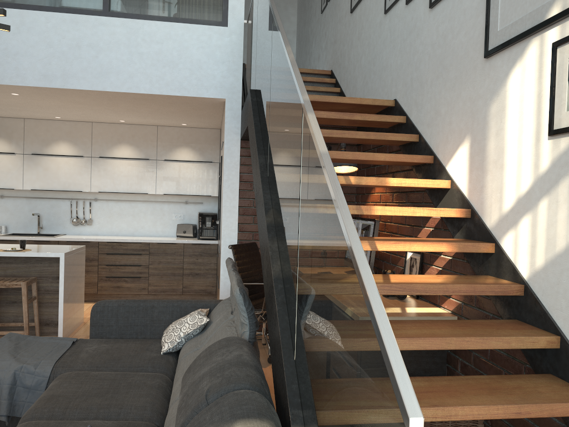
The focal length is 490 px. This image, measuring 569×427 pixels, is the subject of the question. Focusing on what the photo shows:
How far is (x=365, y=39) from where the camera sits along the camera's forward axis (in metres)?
4.89

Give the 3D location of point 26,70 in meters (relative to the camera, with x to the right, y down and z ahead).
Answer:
(-2.40, -1.32, 4.58)

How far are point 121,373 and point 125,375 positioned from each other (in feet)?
0.12

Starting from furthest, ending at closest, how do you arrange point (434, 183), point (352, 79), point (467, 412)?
1. point (352, 79)
2. point (434, 183)
3. point (467, 412)

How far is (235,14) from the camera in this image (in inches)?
191

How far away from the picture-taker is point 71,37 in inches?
182

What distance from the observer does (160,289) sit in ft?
21.6

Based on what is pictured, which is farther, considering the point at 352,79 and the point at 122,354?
the point at 352,79

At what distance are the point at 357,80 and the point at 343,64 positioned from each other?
674 mm

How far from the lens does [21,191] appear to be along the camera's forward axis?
6845mm

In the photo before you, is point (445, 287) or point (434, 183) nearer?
point (445, 287)

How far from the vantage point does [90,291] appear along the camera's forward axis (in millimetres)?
6455

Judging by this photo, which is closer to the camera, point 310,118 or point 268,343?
point 310,118

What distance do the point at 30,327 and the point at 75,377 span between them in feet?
8.55

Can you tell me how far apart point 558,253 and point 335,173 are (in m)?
1.31

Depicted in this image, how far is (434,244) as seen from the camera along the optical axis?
251 cm

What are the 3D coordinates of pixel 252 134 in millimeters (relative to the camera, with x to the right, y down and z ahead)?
(-223, -553, 3443)

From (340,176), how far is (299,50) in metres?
6.28

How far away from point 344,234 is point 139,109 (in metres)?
4.92

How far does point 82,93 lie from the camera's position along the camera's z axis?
4.84 meters

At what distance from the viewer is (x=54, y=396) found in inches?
94.3

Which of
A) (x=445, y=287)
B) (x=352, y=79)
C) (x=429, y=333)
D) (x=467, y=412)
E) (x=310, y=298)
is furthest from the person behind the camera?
(x=352, y=79)

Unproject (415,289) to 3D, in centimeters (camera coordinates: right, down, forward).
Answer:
(59, 35, 223)
